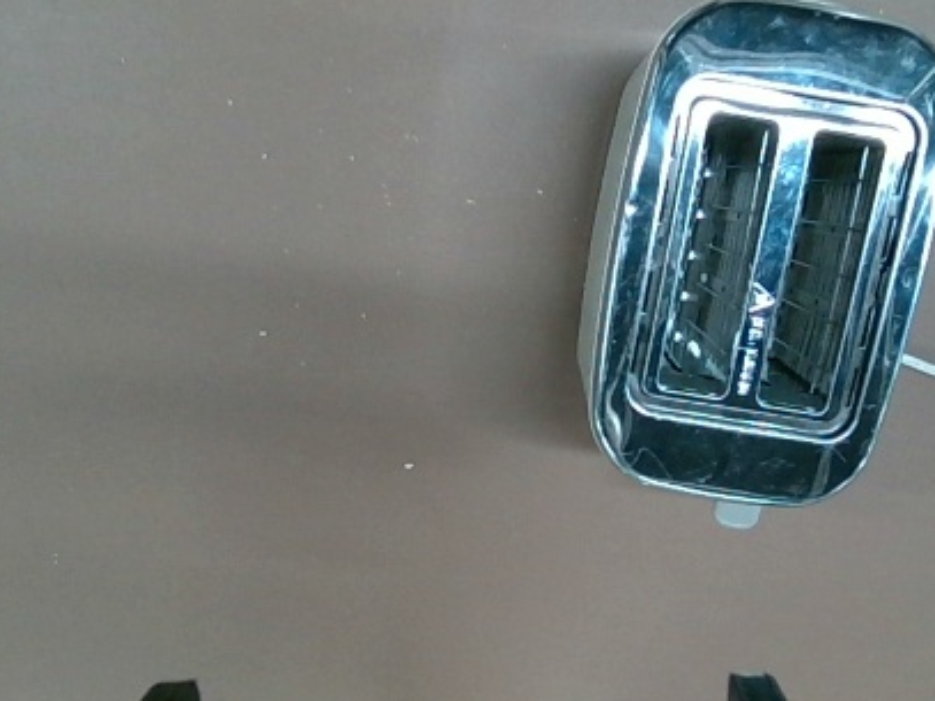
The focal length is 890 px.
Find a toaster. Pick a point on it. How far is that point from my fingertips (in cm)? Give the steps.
Where the fingertips would meet: at (466, 692), depth ≈ 16.4 cm
Toaster: at (773, 320), depth ≈ 44.0 cm
Forward = object depth - fingertip depth = 44.0 - 16.4 = 27.6 cm
Right of the fingertips ≈ 13.4 cm
Down from the fingertips ≈ -8.4 cm
Distance = sqrt(forward^2 + right^2 + down^2) = sqrt(27.6^2 + 13.4^2 + (-8.4)^2) = 31.8 cm
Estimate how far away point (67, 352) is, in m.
0.633
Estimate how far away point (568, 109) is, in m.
0.593
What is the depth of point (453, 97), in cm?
59.3
